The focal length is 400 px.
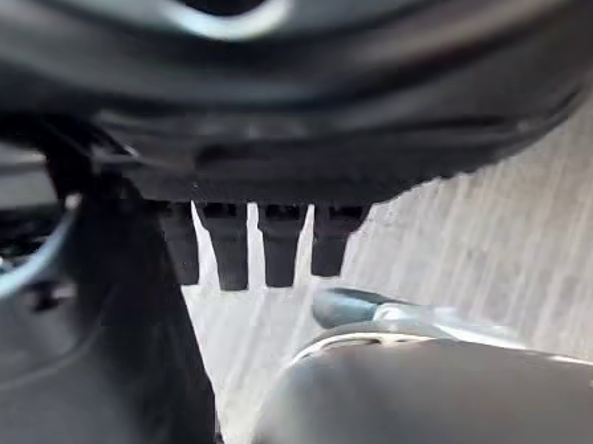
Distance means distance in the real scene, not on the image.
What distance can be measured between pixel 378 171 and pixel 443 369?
0.07 m

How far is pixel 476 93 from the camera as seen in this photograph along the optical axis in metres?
0.06

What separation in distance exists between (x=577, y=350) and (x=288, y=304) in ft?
1.41

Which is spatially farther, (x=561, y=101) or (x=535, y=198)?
(x=535, y=198)

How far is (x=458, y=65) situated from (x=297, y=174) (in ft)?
0.09

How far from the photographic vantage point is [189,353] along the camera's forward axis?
0.07 m

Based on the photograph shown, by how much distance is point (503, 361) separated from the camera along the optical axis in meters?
0.11

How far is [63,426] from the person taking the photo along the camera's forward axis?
51 millimetres

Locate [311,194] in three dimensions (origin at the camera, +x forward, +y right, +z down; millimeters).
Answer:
(75, 3, -5)

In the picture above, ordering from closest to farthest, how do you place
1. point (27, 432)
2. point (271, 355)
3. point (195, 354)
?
point (27, 432) < point (195, 354) < point (271, 355)

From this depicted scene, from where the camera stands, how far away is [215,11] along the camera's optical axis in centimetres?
4.7

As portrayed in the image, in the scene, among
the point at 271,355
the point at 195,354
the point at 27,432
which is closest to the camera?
the point at 27,432

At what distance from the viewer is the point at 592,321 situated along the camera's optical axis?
2.024 feet

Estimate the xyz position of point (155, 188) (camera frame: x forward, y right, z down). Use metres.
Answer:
(0.067, -0.024, -0.006)

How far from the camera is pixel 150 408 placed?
0.06m

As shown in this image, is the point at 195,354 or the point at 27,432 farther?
the point at 195,354

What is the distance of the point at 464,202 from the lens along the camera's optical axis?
0.64 metres

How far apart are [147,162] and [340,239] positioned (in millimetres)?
123

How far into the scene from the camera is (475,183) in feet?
2.10

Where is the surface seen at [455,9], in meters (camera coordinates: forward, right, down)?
(0.050, 0.019, -0.025)

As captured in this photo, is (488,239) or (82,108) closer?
(82,108)

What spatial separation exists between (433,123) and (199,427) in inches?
2.63

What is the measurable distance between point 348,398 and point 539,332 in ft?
2.05
